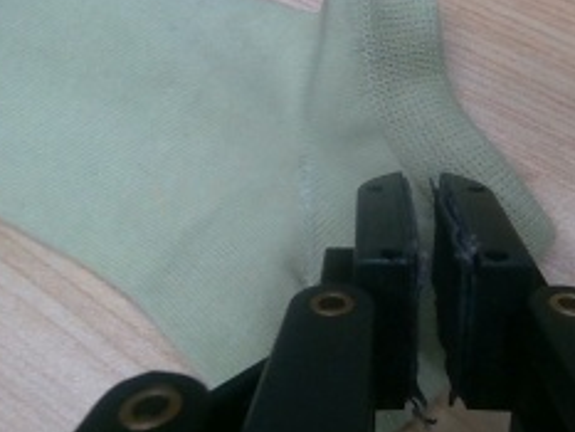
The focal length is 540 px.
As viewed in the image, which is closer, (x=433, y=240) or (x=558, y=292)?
(x=558, y=292)

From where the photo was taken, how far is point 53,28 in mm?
134

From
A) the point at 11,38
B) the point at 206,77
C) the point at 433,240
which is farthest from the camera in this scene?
the point at 11,38

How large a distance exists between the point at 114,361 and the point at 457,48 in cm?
10.4

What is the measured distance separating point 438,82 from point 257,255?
0.158ft

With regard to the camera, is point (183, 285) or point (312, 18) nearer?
point (183, 285)

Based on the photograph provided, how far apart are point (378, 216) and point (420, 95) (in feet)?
0.097

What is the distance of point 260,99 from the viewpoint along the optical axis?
4.26 inches

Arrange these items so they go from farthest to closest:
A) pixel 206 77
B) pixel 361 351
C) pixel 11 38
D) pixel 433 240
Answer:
1. pixel 11 38
2. pixel 206 77
3. pixel 433 240
4. pixel 361 351

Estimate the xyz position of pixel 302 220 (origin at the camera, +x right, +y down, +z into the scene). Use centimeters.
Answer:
(0.3, 0.1, 9.7)

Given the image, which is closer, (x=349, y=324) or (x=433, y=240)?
(x=349, y=324)

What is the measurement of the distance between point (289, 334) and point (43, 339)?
0.255 feet

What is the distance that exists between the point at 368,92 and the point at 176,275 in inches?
2.01

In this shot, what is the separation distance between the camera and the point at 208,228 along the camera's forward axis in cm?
10.1

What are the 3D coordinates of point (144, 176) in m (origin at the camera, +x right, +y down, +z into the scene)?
(-0.027, -0.008, 0.107)

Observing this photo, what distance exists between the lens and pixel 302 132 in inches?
4.05

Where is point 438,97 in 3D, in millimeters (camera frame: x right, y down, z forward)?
(29, -23, 98)

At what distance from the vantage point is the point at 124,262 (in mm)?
123

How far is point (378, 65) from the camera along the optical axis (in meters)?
0.101

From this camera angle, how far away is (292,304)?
0.233ft

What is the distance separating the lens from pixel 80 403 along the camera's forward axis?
11.7cm

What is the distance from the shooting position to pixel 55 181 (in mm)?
126

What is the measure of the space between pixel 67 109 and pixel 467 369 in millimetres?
108
